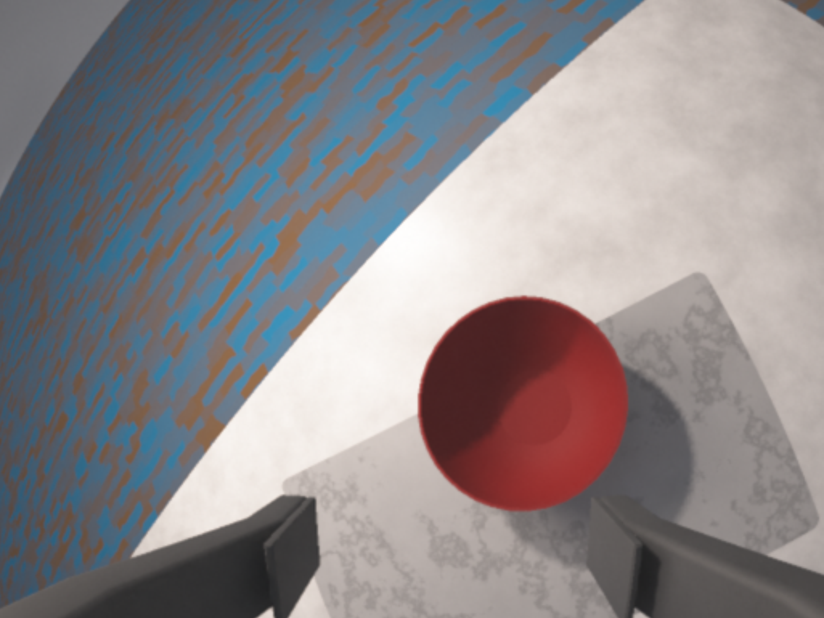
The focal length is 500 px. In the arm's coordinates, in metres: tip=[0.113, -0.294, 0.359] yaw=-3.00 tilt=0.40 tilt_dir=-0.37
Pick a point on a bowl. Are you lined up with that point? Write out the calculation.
Bowl: pixel (522, 403)
Where the gripper would land: (579, 470)
Offset right in the image ≈ -0.056 m
Offset up in the image ≈ 0.062 m
Image right, in the arm's axes = (cos(yaw), sin(yaw)) = (cos(-3.00), sin(-3.00)) = (-0.990, -0.141)
Image up, in the arm's axes = (-sin(yaw), cos(yaw)) = (0.141, -0.990)
Move = offset right × image right + offset up × image up = -0.056 × (-0.990, -0.141) + 0.062 × (0.141, -0.990) = (0.064, -0.053) m
Goal = tip + move = (0.113, -0.294) + (0.064, -0.053) = (0.177, -0.347) m
Distance to move = √(0.064² + (-0.053)²) = 0.083 m
Lined up (within 0.02 m)? 0.083 ≥ 0.02, so no
